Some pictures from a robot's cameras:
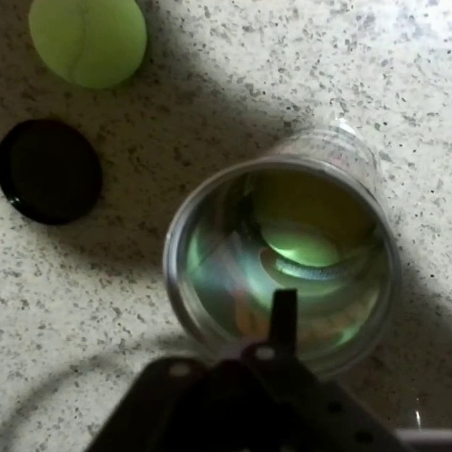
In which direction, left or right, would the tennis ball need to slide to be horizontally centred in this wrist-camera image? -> right
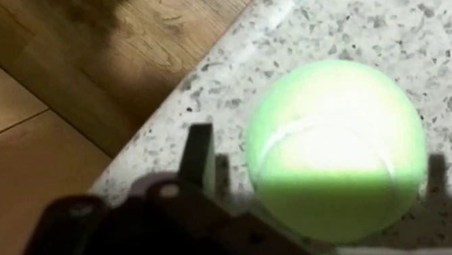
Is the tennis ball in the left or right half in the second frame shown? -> right
